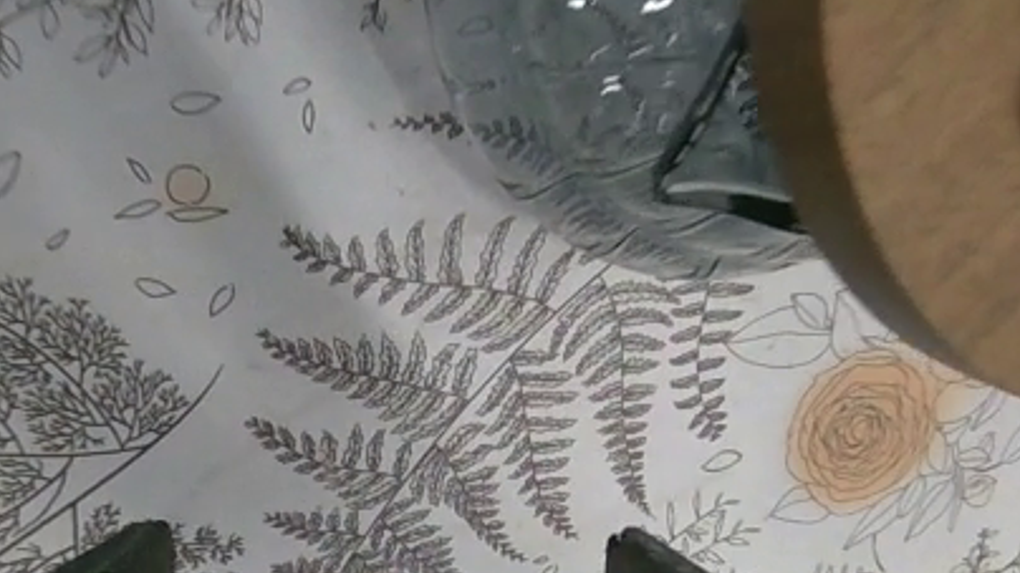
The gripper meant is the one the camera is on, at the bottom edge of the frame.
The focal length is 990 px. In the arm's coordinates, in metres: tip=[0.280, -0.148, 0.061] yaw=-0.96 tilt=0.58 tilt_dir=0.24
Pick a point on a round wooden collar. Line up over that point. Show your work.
Round wooden collar: pixel (895, 3)
Where the gripper would land: (328, 438)
Gap right in the picture ≈ 0.029 m
Gap up in the picture ≈ 0.074 m
Picture right, in the arm's axes = (cos(yaw), sin(yaw)) = (cos(-0.96), sin(-0.96)) = (0.574, -0.819)
Picture up, in the arm's axes = (-sin(yaw), cos(yaw)) = (0.819, 0.574)
Move = gap right · picture right + gap up · picture up = 0.029 · (0.574, -0.819) + 0.074 · (0.819, 0.574) = (0.077, 0.019) m
Goal = tip + move = (0.280, -0.148) + (0.077, 0.019) = (0.357, -0.129) m
Length of the move = √(0.077² + 0.019²) = 0.079 m
Lined up before moving (within 0.02 m)? 0.079 ≥ 0.02, so no
